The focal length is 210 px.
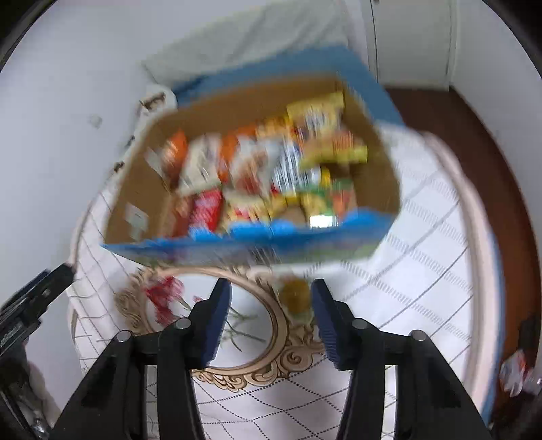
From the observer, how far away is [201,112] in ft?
1.018

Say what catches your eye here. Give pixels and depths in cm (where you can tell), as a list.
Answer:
- brown floor (491,162)
- yellowish packet (295,298): 24.6 cm
- packets (264,169): 25.1 cm

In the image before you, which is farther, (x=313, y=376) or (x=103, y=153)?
(x=103, y=153)

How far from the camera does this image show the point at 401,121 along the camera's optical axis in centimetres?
63.7

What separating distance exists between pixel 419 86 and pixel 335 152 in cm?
195.6

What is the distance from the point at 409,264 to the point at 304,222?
0.482ft

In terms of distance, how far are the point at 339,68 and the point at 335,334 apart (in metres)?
1.238

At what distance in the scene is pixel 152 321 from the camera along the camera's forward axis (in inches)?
11.63

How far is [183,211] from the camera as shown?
11.91 inches

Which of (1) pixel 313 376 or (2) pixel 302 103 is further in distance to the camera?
(2) pixel 302 103

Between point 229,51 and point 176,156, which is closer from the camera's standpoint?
point 176,156

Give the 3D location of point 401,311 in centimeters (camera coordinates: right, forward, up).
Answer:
(16.0, 20.2, -10.1)

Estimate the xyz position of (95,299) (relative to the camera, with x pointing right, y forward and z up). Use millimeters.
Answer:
(-382, 322, -156)

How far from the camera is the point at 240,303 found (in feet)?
0.856

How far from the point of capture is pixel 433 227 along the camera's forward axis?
21.3 centimetres

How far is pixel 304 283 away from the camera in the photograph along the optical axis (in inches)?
9.80

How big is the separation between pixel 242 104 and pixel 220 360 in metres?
0.396

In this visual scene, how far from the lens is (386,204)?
0.183 meters
